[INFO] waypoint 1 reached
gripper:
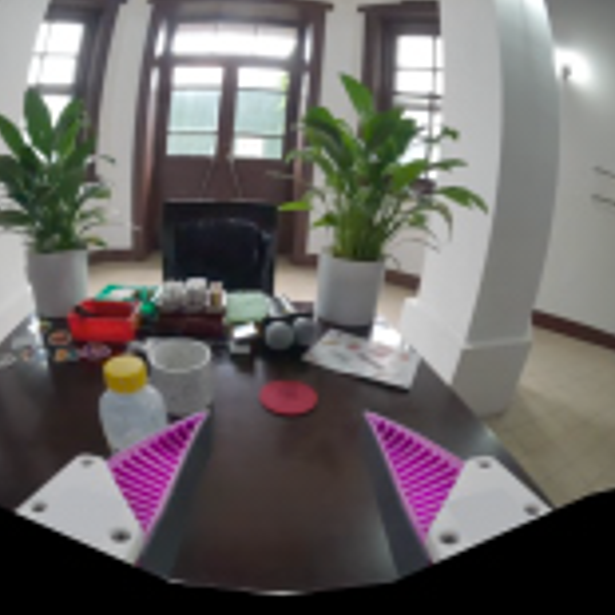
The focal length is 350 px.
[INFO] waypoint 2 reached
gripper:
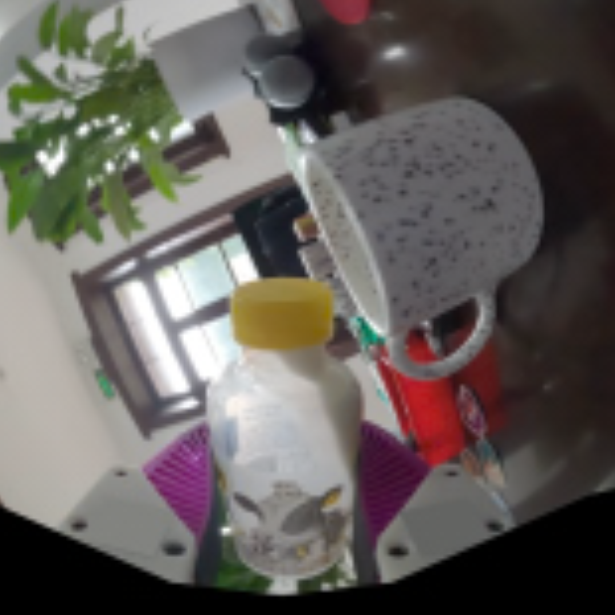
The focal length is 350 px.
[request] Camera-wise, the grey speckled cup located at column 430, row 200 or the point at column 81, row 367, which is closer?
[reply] the grey speckled cup located at column 430, row 200
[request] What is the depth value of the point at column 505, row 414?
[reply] 22.9 cm
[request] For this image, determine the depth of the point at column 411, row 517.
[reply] 7.9 cm
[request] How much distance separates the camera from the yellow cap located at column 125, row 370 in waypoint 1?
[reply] 27.1 cm
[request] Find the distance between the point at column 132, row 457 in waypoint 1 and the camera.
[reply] 10.2 cm
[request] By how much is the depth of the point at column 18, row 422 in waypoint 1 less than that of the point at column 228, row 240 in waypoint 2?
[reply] 310.4 cm
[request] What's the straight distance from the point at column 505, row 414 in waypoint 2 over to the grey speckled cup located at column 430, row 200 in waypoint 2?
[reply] 20.4 cm
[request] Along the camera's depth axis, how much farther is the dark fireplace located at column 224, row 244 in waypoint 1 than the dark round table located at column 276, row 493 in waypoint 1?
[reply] 77.0 cm
